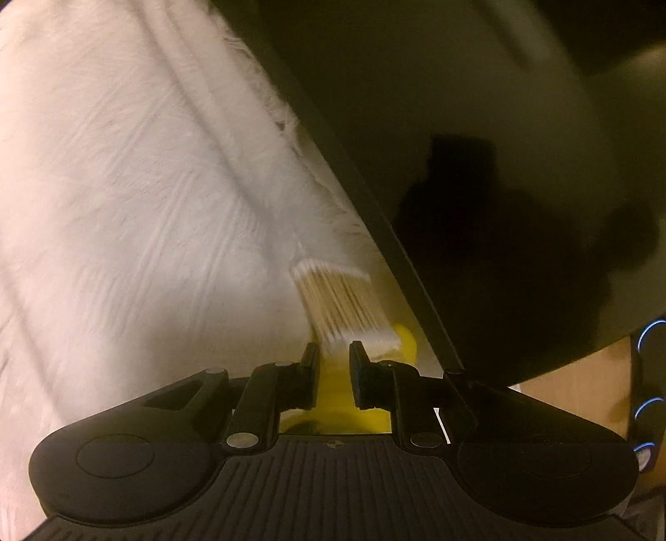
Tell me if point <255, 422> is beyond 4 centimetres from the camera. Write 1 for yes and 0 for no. 1
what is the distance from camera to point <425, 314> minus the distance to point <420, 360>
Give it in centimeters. -6.9 centimetres.
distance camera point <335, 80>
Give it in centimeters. 20.5 centimetres.
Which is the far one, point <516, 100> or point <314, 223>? Point <314, 223>.
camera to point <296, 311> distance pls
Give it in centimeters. 20.9 centimetres.
